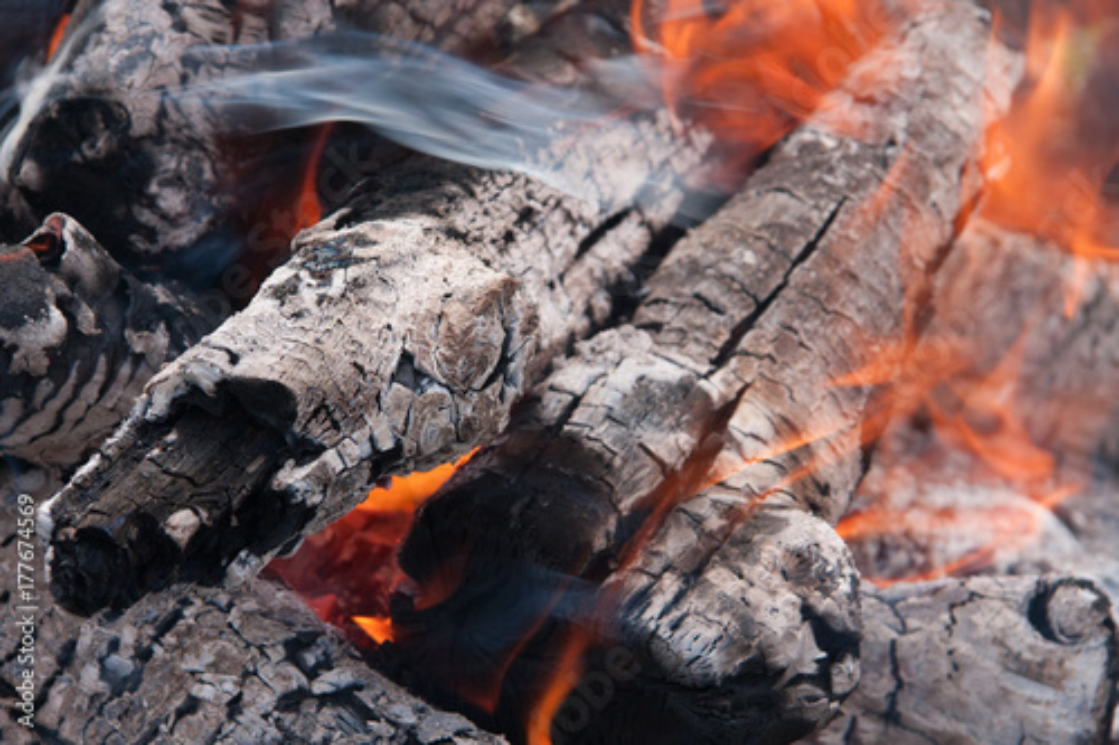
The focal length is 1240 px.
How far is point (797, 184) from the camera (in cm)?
63.0
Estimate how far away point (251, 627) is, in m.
0.473
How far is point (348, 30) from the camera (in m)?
0.573
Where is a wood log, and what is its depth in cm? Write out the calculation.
Pixel: (361, 363)
Opposite edges: (52, 578), (701, 139)
Size in pixels = sqrt((701 - 52)**2 + (578 - 139)**2) = 784 px
Physical size ~ 28.0 cm
Depth = focal length * physical size / size in pixels = 1240 * 28.0 / 784 = 44.3 cm
